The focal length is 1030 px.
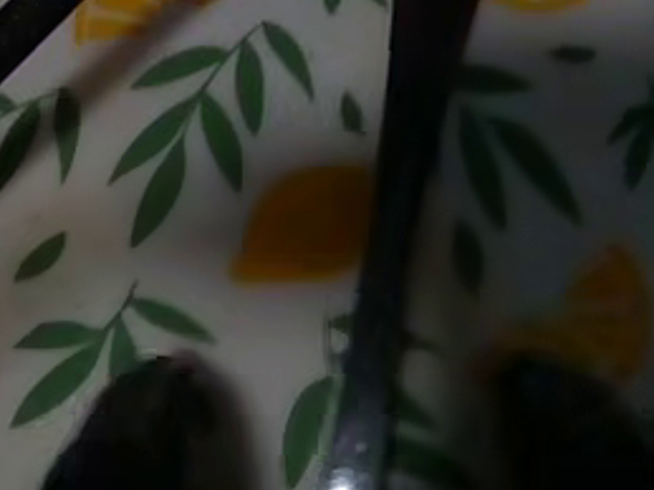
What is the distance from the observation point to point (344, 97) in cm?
12.6

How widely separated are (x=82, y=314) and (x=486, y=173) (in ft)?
0.162

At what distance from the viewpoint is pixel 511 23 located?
12.9 centimetres

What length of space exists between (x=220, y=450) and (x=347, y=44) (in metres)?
0.054

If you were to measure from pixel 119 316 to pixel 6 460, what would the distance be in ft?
0.066

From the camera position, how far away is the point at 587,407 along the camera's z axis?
93 mm

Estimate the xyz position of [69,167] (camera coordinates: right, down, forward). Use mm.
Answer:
(-31, -9, 122)

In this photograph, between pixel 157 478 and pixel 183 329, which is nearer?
pixel 157 478

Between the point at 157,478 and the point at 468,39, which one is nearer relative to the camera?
the point at 157,478

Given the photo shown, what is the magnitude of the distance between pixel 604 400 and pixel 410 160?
0.036 m

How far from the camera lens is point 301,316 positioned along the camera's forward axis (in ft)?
0.366

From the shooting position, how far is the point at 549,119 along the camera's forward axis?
0.410 feet

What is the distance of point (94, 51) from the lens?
12.9 cm

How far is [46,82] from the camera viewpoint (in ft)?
0.416

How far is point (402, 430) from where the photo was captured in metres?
0.104

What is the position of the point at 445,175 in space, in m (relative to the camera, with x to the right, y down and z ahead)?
(0.013, -0.008, 0.118)

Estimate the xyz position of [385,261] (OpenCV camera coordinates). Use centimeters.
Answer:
(0.6, 0.2, 11.0)

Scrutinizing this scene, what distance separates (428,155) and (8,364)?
53 millimetres

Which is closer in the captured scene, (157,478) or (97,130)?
(157,478)

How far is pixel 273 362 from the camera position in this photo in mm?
108
